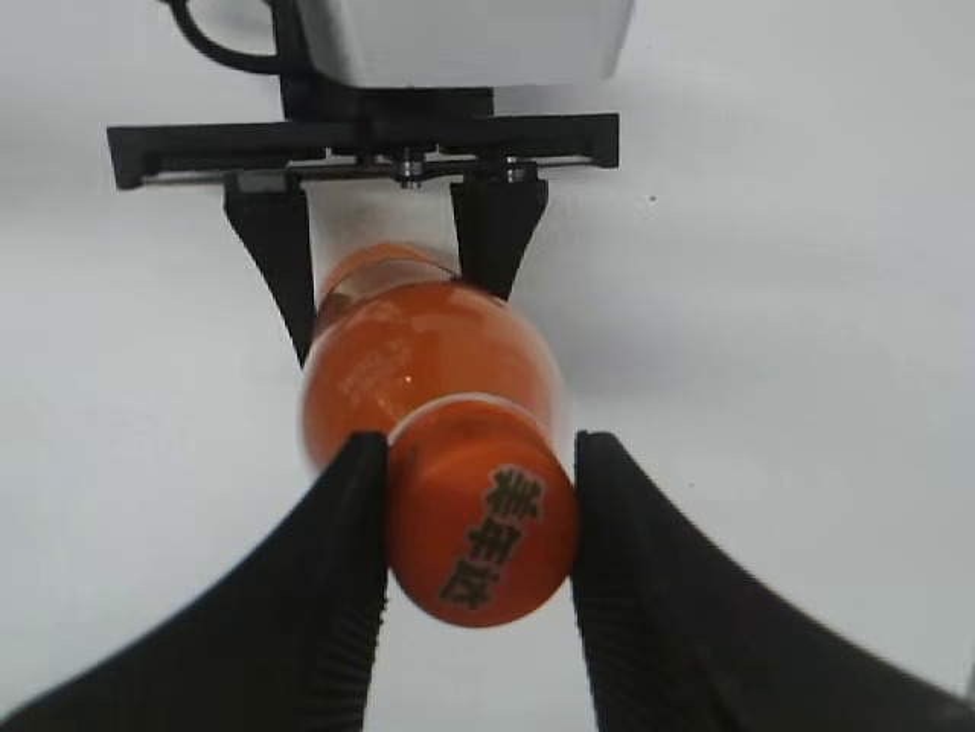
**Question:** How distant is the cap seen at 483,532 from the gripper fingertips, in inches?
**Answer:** Around 0.6 inches

